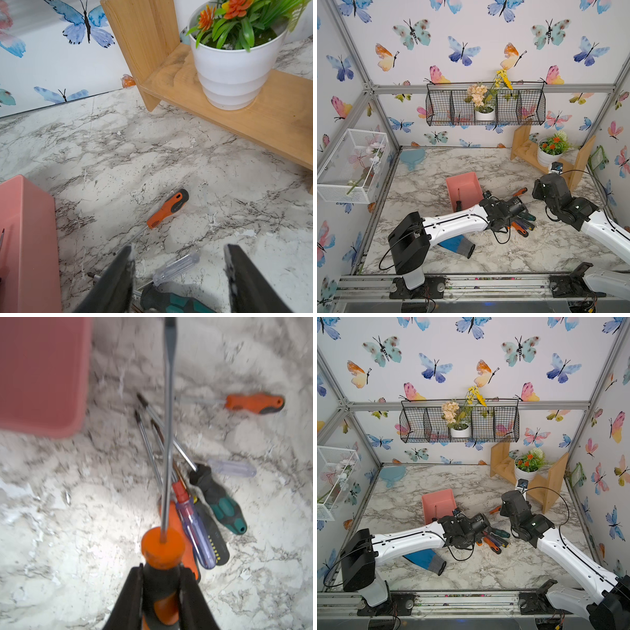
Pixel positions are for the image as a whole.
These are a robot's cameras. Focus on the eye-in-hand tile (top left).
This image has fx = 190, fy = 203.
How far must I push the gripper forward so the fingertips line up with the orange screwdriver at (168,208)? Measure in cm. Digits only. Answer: 17.5
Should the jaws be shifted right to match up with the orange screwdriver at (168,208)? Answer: No.
